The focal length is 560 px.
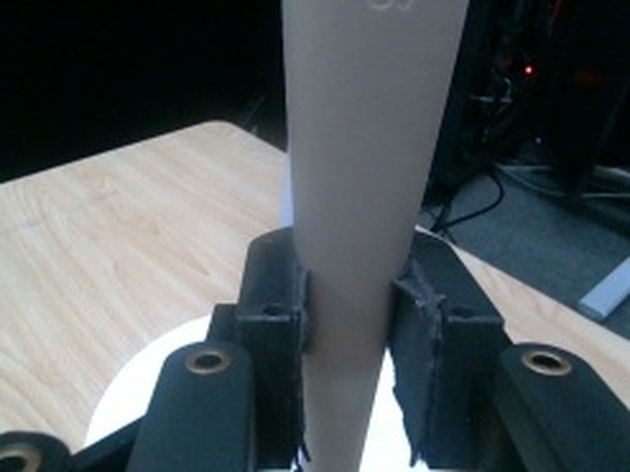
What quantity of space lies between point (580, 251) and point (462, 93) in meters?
0.533

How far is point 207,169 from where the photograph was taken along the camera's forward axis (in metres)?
0.580

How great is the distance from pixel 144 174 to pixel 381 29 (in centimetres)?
52.7

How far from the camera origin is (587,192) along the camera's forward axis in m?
1.729

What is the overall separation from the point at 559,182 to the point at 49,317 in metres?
1.698

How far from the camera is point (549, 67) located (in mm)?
1793

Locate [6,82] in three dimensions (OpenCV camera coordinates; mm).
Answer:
(-669, -332, 1174)

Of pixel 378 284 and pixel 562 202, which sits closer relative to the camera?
pixel 378 284

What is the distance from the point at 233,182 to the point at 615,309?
1.117 meters

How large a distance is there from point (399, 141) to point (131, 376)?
12.06 inches

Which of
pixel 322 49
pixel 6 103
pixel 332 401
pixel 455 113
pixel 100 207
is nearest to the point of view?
pixel 322 49

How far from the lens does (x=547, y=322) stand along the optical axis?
1.403 ft

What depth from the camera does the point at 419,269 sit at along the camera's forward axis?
8.9 centimetres

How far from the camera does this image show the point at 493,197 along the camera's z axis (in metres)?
1.717

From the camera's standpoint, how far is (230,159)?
0.602 metres

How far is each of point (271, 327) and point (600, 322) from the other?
54.80 inches

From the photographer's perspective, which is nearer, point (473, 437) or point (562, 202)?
point (473, 437)

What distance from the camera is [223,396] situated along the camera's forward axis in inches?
2.49

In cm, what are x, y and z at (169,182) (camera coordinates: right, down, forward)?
(-14.6, -5.3, 55.1)

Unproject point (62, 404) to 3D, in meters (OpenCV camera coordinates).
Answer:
(-0.154, 0.103, 0.327)

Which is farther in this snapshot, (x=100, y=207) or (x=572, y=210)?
(x=572, y=210)

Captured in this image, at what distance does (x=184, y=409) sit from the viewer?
0.061m

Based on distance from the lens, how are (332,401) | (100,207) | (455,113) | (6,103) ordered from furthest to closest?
1. (455,113)
2. (6,103)
3. (100,207)
4. (332,401)
